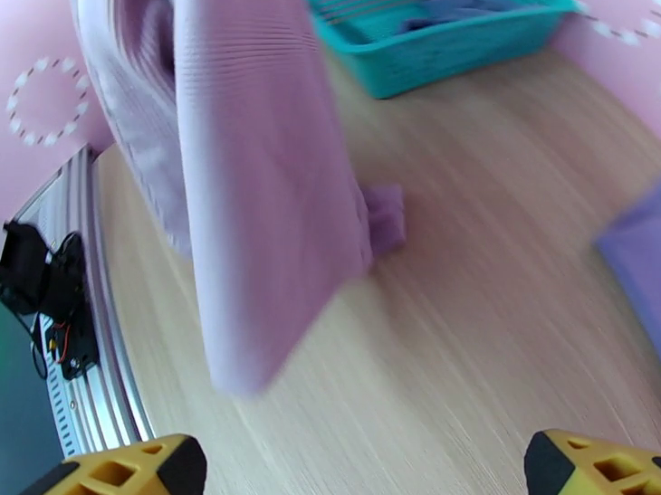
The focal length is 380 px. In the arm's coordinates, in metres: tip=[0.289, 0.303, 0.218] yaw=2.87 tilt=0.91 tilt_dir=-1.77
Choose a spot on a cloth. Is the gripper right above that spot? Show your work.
Cloth: at (656, 247)
Going straight down, the gripper lands at: (391, 447)
Error right in the image: about 0.272 m
Error up in the image: about 0.146 m
Image right, in the arm's axes = (cos(yaw), sin(yaw)) = (cos(2.87), sin(2.87)) = (-0.963, 0.268)
Image up, in the arm's axes = (-sin(yaw), cos(yaw)) = (-0.268, -0.963)
Move = error right * image right + error up * image up = 0.272 * (-0.963, 0.268) + 0.146 * (-0.268, -0.963) = (-0.301, -0.068) m
Target = tip + move = (0.289, 0.303) + (-0.301, -0.068) = (-0.012, 0.235) m
Length of the move = sqrt((-0.301)^2 + (-0.068)^2) = 0.309 m
Lined up (within 0.02 m)? 0.309 >= 0.02, so no
